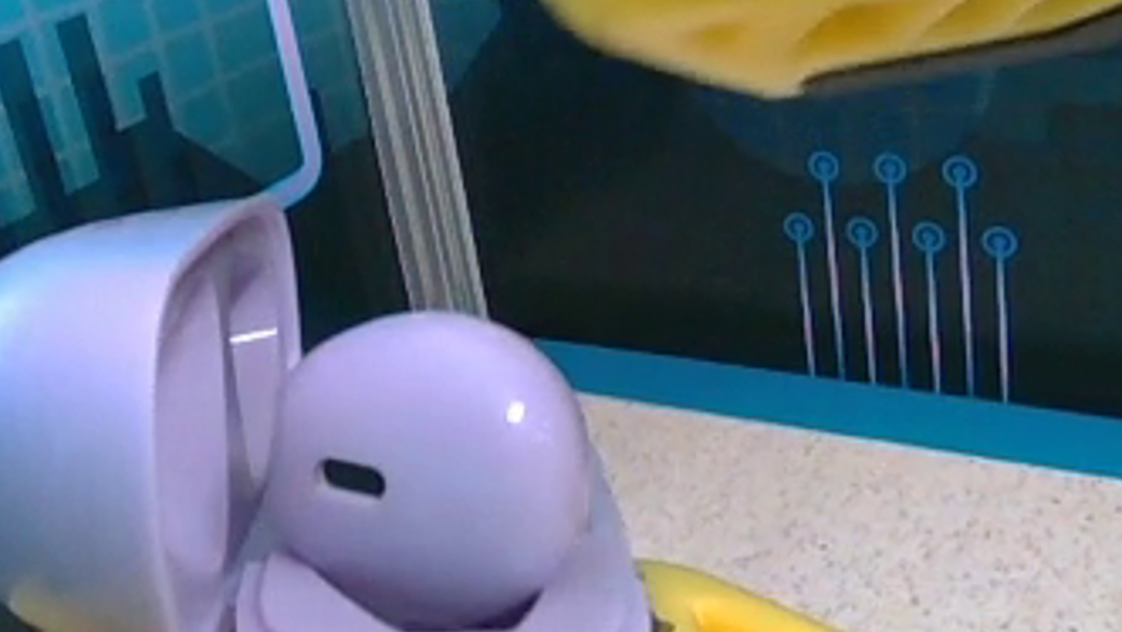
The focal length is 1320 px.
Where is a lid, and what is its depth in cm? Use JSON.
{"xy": [106, 370], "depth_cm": 5.7}
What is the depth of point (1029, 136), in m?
0.663
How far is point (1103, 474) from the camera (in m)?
0.644
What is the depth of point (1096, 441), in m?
0.671
